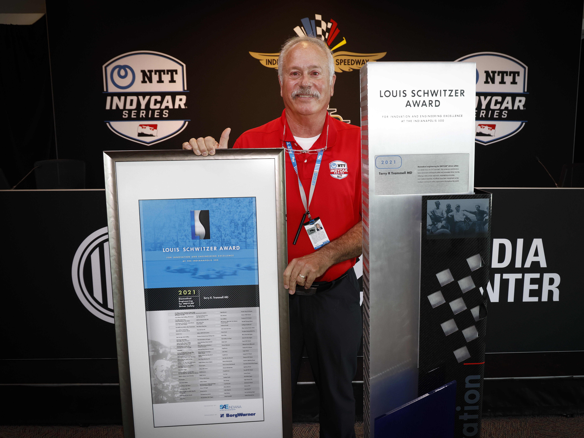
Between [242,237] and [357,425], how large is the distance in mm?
1312

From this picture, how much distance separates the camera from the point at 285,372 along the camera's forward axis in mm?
886

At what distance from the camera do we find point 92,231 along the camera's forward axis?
1.69 metres

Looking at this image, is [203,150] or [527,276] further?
[527,276]

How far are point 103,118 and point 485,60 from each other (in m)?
4.59

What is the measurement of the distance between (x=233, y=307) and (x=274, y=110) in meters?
3.83

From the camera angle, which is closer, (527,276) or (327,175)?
(327,175)

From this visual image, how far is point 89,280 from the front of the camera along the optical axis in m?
1.71

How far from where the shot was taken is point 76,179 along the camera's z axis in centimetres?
394

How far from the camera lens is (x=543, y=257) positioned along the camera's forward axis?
165 cm

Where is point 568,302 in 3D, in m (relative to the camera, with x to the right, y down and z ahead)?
(1.27, 0.38, 1.67)

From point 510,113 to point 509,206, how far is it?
357 cm

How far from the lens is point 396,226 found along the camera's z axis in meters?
0.79

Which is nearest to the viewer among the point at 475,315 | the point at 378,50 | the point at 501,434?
the point at 475,315

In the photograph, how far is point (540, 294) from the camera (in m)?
1.67

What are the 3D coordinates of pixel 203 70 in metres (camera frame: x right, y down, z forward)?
(-1.03, -1.73, 4.33)

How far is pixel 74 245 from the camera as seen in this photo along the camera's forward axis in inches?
66.7

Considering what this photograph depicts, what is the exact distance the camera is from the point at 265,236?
84cm

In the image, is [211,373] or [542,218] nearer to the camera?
[211,373]

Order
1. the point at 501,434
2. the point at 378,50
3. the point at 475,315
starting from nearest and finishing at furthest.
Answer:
the point at 475,315 < the point at 501,434 < the point at 378,50

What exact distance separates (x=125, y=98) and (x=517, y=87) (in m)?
4.70

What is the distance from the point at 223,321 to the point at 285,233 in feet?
0.82

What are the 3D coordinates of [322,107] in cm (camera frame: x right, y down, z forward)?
(10, -37, 122)
